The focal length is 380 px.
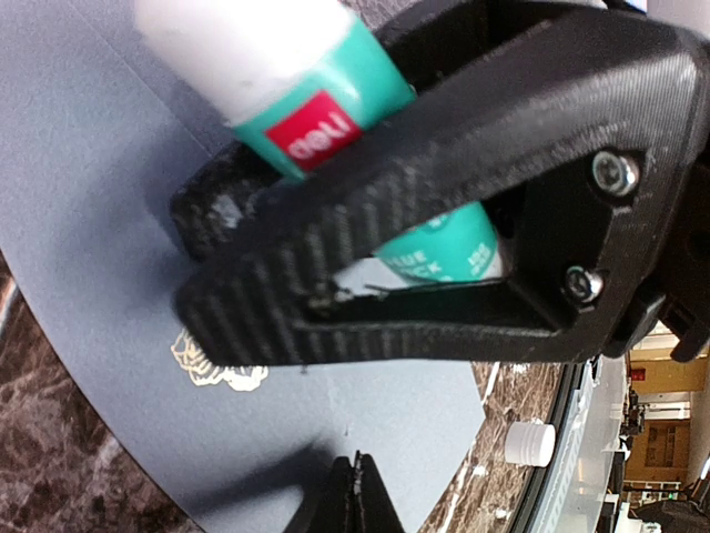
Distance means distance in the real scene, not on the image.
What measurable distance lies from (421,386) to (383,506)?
0.060 metres

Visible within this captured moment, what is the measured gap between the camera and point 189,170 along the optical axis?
75 mm

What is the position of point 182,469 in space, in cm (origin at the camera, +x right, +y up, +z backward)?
(-3.4, -4.1, -6.6)

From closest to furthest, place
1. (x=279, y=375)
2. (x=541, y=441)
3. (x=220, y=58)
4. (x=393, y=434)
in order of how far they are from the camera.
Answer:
1. (x=220, y=58)
2. (x=279, y=375)
3. (x=393, y=434)
4. (x=541, y=441)

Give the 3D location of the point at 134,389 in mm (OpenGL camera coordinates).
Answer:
(-40, -23, -62)

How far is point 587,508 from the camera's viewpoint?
0.369m

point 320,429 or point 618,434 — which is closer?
point 320,429

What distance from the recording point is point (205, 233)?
7.1 cm

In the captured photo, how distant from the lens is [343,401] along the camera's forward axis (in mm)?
98

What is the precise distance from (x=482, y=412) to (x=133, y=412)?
0.144 meters

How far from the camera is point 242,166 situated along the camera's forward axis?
65 millimetres

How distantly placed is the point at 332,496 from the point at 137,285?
0.059 meters

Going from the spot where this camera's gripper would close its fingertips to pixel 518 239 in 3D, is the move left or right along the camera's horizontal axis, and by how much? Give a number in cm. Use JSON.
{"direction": "right", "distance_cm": 3.0}

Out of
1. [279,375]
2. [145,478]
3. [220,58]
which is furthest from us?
[279,375]

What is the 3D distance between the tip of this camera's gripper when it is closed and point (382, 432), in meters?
0.018

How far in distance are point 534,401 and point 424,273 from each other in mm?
199

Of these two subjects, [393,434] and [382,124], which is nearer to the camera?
[382,124]

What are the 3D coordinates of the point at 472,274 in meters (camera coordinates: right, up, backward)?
(0.022, -0.001, -0.065)

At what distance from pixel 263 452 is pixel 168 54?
0.262ft

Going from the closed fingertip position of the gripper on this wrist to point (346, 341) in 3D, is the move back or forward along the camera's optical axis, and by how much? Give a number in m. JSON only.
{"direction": "back", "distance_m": 0.037}

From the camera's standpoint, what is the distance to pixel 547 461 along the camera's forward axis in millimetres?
168

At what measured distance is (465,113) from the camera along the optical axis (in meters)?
0.038

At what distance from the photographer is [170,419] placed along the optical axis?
66mm

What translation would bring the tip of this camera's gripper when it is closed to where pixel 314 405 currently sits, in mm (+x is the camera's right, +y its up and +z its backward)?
(-10, 20, 1)

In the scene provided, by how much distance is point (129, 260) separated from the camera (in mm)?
65

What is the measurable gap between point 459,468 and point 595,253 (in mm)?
126
